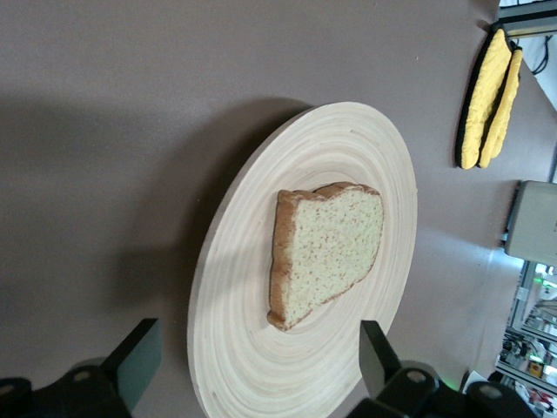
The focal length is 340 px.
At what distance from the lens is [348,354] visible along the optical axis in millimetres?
392

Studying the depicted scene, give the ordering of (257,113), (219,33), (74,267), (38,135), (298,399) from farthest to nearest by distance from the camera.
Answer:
(298,399) → (257,113) → (219,33) → (74,267) → (38,135)

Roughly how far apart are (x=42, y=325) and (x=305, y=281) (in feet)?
0.611

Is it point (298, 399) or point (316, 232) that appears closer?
point (316, 232)

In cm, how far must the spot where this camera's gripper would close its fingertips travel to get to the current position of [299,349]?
18.7

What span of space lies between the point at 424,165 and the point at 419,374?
0.441 m

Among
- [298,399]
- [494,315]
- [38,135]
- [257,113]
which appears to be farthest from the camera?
[494,315]

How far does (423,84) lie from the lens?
440 millimetres

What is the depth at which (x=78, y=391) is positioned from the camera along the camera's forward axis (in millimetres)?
97

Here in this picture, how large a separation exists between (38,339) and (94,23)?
167 mm

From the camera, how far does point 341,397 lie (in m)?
0.383

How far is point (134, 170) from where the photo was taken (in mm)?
197

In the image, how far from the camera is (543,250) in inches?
39.88

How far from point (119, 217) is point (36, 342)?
0.255 ft

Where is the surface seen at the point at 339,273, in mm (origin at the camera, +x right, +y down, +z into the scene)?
(57, 60, 329)

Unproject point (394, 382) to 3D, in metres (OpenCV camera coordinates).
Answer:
(0.035, 0.052, 0.103)

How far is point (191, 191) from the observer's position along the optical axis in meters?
0.228

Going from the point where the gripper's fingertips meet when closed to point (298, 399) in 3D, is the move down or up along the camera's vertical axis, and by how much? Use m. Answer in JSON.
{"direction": "down", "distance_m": 0.126}

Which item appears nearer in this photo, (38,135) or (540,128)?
(38,135)

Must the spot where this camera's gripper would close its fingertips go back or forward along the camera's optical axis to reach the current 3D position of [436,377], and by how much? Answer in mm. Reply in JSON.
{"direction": "back", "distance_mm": 58}

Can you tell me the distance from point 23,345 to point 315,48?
0.286 m

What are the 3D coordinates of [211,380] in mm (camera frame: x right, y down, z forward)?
(-48, 117, 232)

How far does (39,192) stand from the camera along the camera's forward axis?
16.5cm

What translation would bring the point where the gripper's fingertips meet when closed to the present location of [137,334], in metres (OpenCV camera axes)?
(-0.047, -0.014, -0.032)

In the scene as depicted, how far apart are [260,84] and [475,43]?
0.470 m

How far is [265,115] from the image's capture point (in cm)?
26.1

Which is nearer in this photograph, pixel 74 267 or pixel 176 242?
pixel 74 267
